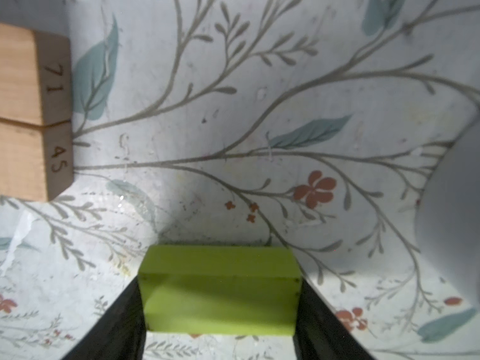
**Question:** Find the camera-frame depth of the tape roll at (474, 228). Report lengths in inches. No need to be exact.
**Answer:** About 3 in

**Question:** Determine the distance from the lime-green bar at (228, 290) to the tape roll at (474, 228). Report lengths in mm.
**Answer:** About 83 mm

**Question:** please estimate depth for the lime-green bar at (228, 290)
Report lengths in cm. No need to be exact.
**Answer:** About 8 cm

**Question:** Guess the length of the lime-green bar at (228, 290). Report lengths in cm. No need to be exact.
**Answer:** About 6 cm

